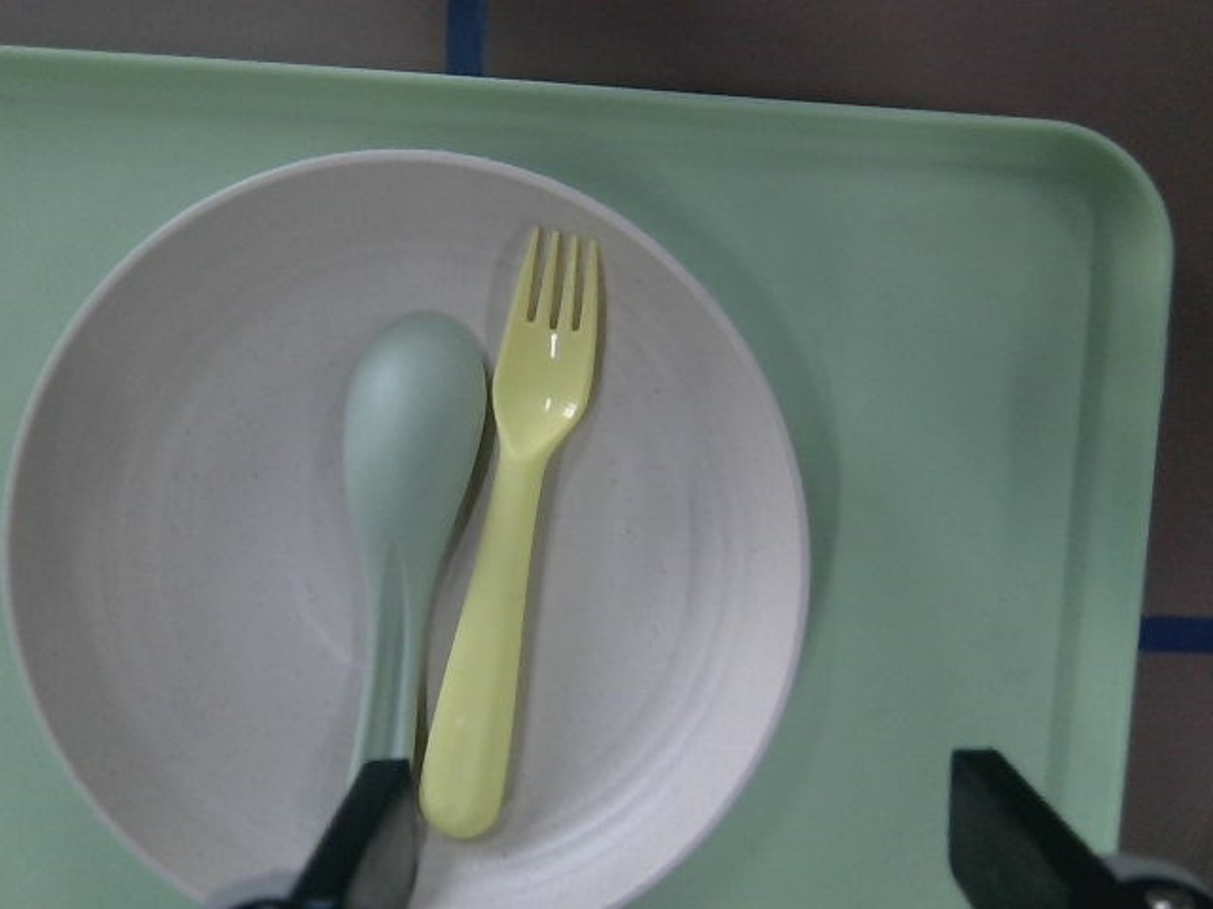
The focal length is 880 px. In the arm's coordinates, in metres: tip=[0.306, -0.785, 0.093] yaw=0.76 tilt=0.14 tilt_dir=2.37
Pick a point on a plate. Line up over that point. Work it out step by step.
Plate: pixel (186, 586)
Spot straight below the gripper: (659, 678)
Gap right in the image ≈ -0.129 m
Gap up in the image ≈ 0.028 m
Image right, in the arm's axes = (cos(yaw), sin(yaw)) = (cos(0.76), sin(0.76)) = (0.725, 0.689)
Image up, in the arm's axes = (-sin(yaw), cos(yaw)) = (-0.689, 0.725)
Move = gap right × image right + gap up × image up = -0.129 × (0.725, 0.689) + 0.028 × (-0.689, 0.725) = (-0.113, -0.069) m
Goal = tip + move = (0.306, -0.785) + (-0.113, -0.069) = (0.193, -0.854) m
Length of the move = √((-0.113)² + (-0.069)²) = 0.132 m
Lined up before the move (within 0.02 m)? 0.132 ≥ 0.02, so no
